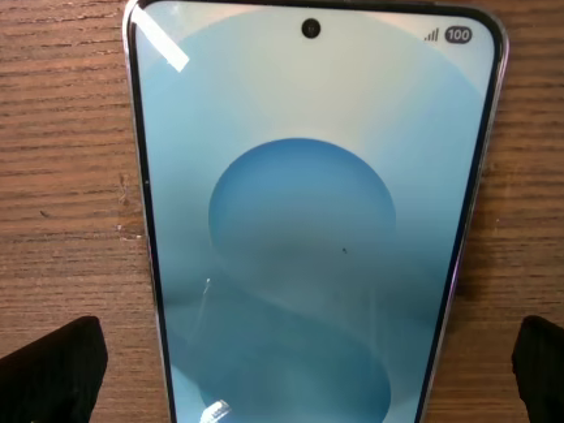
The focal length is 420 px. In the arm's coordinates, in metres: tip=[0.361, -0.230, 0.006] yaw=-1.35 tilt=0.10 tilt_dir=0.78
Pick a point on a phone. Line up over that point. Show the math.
Phone: at (317, 98)
Where the gripper would land: (311, 309)
Error right in the picture ~ 0.000 m
Error up in the picture ~ 0.052 m
Picture right, in the arm's axes = (cos(yaw), sin(yaw)) = (cos(-1.35), sin(-1.35)) = (0.219, -0.976)
Picture up, in the arm's axes = (-sin(yaw), cos(yaw)) = (0.976, 0.219)
Move = error right * picture right + error up * picture up = 0.000 * (0.219, -0.976) + 0.052 * (0.976, 0.219) = (0.051, 0.011) m
Target = tip + move = (0.361, -0.230) + (0.051, 0.011) = (0.412, -0.219) m
Distance to move = sqrt(0.051**2 + 0.011**2) = 0.052 m
Lined up before the move (within 0.02 m)? 0.052 >= 0.02, so no
